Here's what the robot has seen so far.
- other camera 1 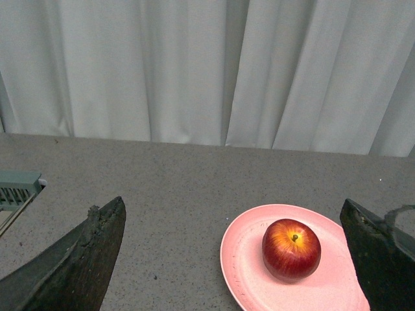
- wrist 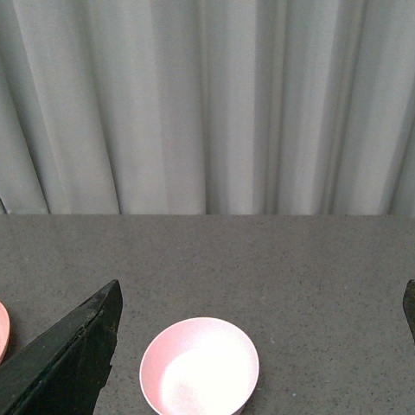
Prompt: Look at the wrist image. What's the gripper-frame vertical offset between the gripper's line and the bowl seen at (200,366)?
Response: 285mm down.

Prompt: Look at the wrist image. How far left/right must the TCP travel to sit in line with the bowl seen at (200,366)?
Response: 41mm to the left.

